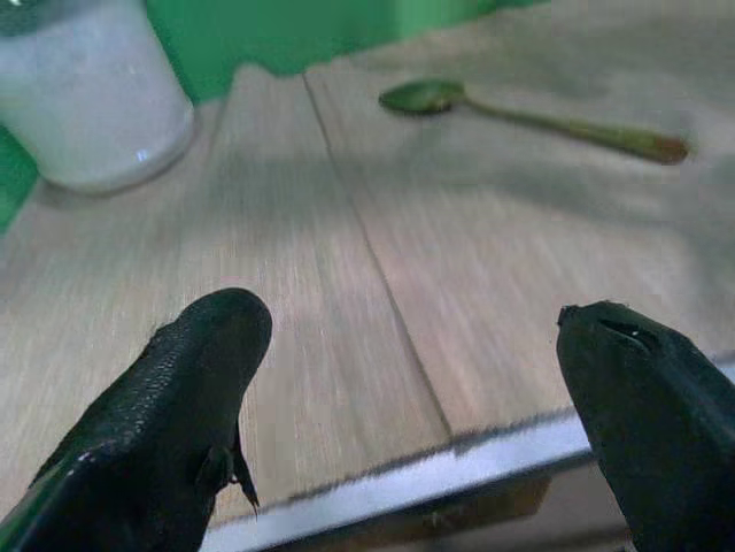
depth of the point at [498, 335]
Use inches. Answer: 7.4 in
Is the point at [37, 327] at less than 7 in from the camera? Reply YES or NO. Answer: NO
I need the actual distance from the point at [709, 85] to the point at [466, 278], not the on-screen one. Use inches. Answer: 8.3 in
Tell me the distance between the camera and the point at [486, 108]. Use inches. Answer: 11.7 in
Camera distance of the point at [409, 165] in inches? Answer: 10.8 in
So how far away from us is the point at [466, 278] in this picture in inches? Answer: 8.3 in
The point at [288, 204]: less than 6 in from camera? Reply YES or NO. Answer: NO
